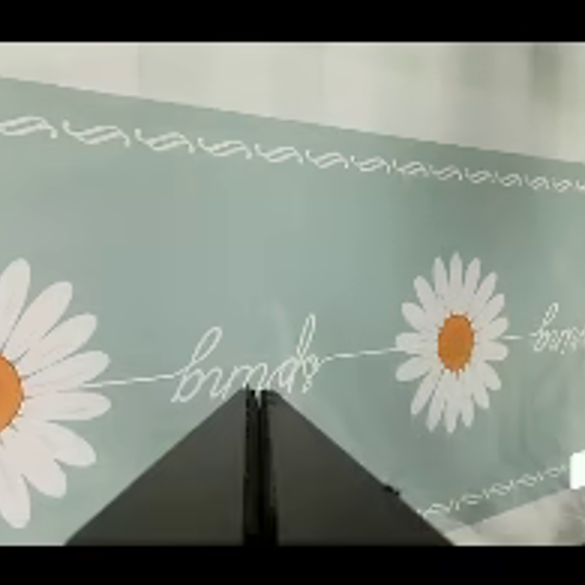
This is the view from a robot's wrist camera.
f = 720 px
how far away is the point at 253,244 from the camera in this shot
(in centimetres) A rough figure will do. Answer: 38
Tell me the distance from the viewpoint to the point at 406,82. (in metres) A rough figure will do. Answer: 0.45
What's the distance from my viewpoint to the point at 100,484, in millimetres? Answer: 331
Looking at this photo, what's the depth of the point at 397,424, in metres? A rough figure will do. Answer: 0.46
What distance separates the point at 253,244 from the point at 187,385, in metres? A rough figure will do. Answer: 0.08
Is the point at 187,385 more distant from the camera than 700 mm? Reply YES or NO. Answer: NO
